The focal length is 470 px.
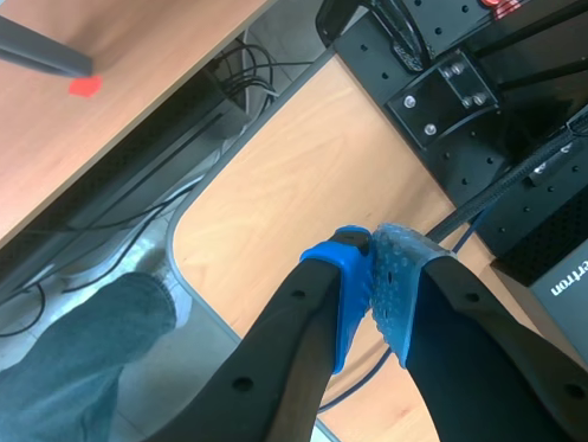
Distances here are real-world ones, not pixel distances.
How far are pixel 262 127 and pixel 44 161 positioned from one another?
0.664 ft

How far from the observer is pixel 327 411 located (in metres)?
0.463

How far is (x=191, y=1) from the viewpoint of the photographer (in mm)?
418

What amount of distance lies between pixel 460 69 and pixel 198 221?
26.0cm

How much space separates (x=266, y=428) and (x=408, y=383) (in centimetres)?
44.1

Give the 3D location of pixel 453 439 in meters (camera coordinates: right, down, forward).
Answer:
(0.032, 0.043, 0.089)

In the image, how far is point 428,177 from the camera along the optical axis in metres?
0.433

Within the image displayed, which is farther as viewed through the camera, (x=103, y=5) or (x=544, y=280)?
(x=103, y=5)

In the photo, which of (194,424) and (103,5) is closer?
(194,424)

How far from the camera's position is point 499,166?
42.5 cm

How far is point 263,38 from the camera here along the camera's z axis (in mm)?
1080

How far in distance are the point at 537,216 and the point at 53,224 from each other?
0.559 m

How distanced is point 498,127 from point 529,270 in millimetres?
131

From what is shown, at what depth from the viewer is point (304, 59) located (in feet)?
3.563

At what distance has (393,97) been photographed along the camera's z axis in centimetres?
40.8

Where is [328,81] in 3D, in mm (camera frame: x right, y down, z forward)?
(31, -125, 417)

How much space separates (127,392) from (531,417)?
1347 mm

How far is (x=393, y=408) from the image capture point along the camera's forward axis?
466mm

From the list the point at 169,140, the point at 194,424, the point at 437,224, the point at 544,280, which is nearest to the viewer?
the point at 194,424

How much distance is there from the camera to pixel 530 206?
1.409ft

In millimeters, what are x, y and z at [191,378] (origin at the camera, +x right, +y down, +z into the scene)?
(-272, 420, 1252)

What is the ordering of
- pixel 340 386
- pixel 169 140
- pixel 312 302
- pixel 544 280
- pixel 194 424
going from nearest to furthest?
pixel 194 424
pixel 312 302
pixel 544 280
pixel 340 386
pixel 169 140

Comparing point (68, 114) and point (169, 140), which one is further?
point (169, 140)
